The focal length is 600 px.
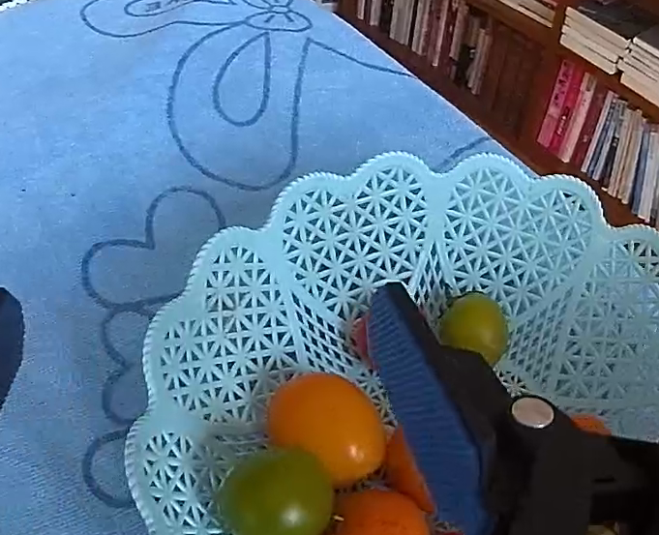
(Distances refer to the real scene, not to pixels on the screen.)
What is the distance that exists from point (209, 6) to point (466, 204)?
0.264 meters

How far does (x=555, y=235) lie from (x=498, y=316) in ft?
0.147

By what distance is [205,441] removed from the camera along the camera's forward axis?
18.8 centimetres

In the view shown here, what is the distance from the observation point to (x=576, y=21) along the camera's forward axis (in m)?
1.193

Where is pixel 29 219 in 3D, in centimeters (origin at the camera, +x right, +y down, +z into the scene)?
(-14.7, -2.0, 26.8)

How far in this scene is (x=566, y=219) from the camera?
24.2cm

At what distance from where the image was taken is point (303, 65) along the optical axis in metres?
0.369

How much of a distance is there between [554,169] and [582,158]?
82 millimetres

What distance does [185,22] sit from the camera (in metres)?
0.378

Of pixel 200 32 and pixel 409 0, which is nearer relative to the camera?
pixel 200 32

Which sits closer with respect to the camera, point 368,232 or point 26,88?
point 368,232

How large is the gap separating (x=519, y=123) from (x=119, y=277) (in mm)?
1465

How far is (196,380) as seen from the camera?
19.5 cm

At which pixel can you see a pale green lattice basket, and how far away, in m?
(570, 246), 0.244 m

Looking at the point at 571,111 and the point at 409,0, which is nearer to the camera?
the point at 571,111

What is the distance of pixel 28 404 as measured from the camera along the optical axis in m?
0.213

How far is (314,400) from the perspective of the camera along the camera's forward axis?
197 millimetres

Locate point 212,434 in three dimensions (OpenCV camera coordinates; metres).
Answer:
(-0.036, 0.057, 0.192)
